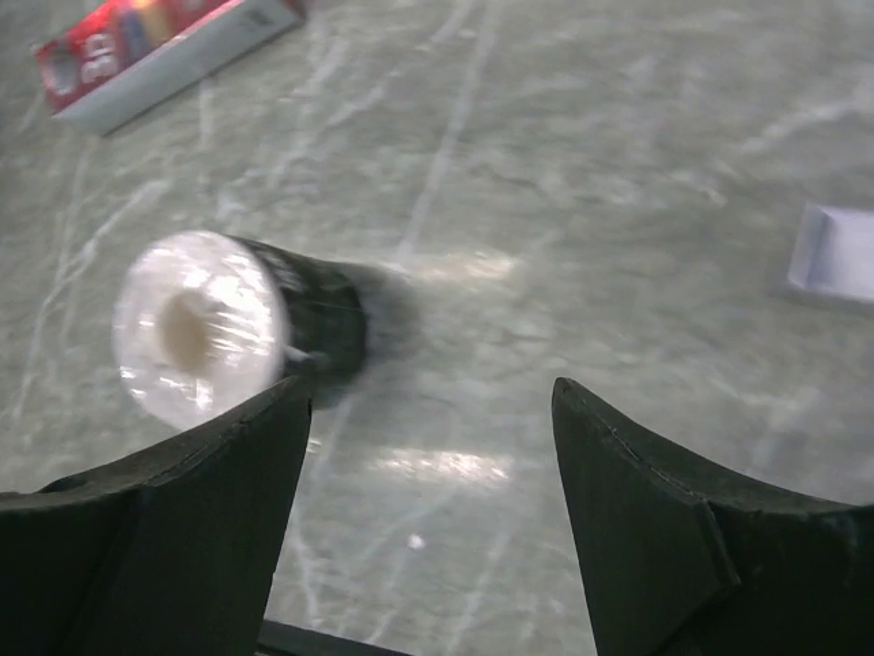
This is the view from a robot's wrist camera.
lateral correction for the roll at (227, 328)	10.0 centimetres to the left
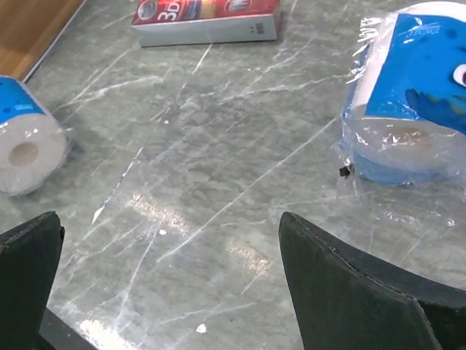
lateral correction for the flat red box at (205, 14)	3.2 centimetres to the right
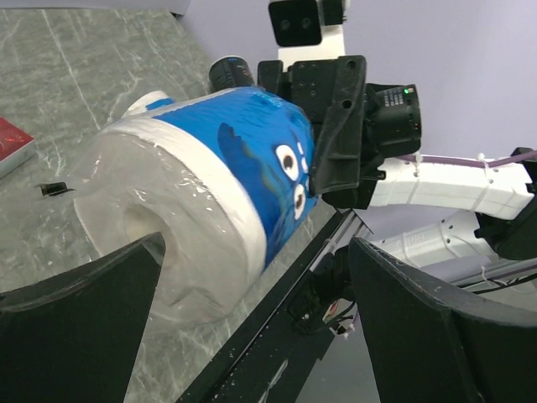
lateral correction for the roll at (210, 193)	1.7 centimetres to the left
